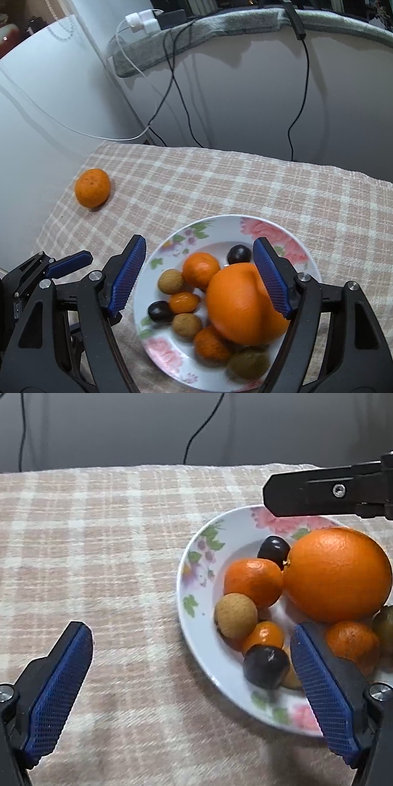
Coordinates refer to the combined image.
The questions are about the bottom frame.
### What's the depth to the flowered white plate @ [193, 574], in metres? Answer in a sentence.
The distance between the lens and the flowered white plate @ [193, 574] is 0.20 m.

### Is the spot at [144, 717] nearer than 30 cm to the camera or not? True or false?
True.

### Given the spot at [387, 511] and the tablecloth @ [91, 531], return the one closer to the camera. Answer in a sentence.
Comparing the spot at [387, 511] and the tablecloth @ [91, 531], the smaller distance from the camera belongs to the spot at [387, 511].

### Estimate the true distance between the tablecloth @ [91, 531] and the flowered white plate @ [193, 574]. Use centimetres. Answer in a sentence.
The segment joining the tablecloth @ [91, 531] and the flowered white plate @ [193, 574] has a length of 10 cm.

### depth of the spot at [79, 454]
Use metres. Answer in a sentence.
Relative to the camera, the spot at [79, 454] sits at a depth of 0.44 m.

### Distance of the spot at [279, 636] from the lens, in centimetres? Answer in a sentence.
Looking through the camera, the spot at [279, 636] is about 19 cm away.

